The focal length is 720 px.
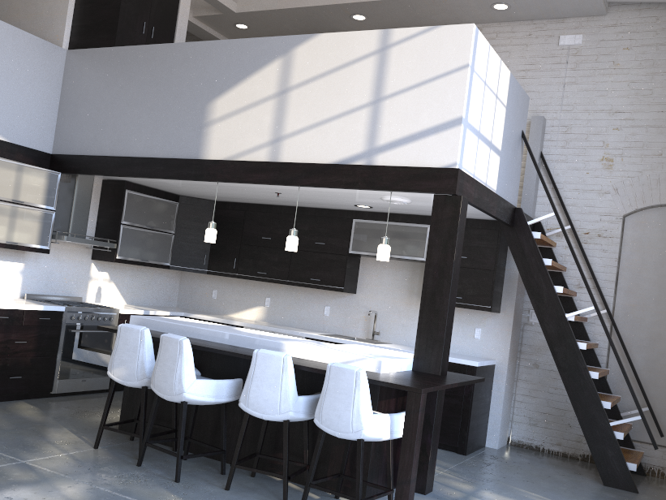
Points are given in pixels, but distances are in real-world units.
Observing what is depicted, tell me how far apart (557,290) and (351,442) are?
2873 millimetres

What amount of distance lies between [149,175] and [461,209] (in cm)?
303

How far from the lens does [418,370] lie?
532 cm

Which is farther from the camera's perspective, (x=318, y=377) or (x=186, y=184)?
(x=186, y=184)

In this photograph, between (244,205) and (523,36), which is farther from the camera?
(244,205)

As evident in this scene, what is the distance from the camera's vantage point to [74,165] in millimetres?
7185

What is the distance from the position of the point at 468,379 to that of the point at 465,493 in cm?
91

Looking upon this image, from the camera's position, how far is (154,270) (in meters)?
8.95

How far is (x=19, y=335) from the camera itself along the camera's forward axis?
646cm

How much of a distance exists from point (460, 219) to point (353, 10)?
4013 millimetres

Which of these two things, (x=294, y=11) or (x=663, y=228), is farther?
(x=294, y=11)

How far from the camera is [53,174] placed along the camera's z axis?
702 centimetres

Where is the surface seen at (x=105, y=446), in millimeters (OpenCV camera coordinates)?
(-1708, 1474, 5331)

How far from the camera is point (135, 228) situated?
8.07m

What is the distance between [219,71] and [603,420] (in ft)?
15.1

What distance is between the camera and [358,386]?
4.33 metres

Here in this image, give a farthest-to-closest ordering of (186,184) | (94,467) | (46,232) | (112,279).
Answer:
(112,279)
(186,184)
(46,232)
(94,467)

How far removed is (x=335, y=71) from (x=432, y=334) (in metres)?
2.29

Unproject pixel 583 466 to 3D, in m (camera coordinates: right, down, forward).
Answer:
(2.44, 2.10, 7.03)

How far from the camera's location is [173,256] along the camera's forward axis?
8.68 meters

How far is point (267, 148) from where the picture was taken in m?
6.16

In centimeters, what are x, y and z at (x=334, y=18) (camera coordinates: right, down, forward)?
(2, -278, 867)

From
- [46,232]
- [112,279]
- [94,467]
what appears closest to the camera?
[94,467]
